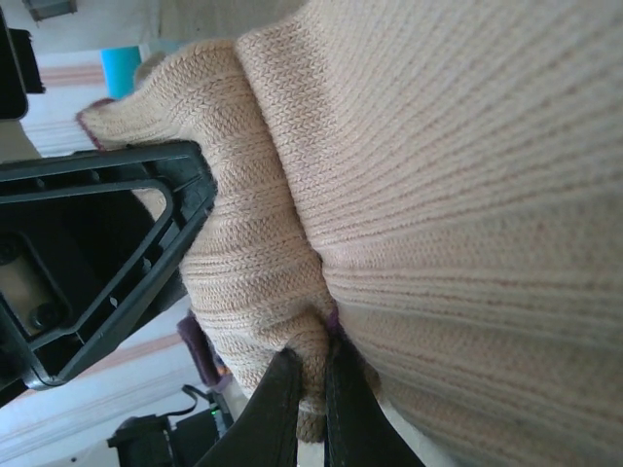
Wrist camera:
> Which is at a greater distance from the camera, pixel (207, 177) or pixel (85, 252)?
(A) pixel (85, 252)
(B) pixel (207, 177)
A
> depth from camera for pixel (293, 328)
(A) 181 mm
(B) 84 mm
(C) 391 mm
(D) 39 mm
B
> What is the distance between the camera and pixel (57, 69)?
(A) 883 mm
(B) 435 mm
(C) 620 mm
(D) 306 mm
C
